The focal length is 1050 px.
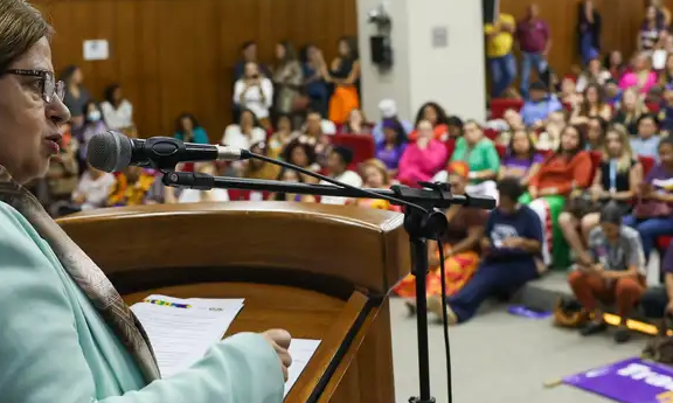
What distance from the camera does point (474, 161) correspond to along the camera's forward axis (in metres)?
7.16

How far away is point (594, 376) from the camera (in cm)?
451

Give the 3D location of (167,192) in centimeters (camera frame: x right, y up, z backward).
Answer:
(-122, 7, -767)

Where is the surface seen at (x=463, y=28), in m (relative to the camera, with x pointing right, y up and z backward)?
(1.12, 1.53, -9.19)

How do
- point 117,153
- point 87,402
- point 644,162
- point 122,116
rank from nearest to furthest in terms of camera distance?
1. point 87,402
2. point 117,153
3. point 644,162
4. point 122,116

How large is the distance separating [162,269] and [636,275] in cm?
391

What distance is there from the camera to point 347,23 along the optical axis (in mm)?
11388

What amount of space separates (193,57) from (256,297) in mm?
9089

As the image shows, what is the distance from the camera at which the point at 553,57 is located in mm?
13827

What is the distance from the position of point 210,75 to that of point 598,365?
666 centimetres

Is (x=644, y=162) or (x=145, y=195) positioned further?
(x=145, y=195)

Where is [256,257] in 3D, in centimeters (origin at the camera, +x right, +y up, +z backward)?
(-12, -8, -160)

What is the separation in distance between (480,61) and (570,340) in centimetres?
471

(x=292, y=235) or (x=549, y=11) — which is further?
(x=549, y=11)

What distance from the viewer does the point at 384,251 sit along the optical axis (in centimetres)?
141

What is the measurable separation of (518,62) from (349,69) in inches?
141

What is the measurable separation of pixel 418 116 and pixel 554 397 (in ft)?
13.4

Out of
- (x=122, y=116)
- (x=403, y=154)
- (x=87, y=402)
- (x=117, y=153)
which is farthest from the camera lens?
(x=122, y=116)

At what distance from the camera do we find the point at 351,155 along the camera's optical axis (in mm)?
7434

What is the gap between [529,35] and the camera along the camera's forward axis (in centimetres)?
1255

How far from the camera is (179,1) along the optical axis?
10.3m

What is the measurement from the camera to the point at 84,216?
1665 mm

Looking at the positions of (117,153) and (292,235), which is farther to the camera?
(292,235)
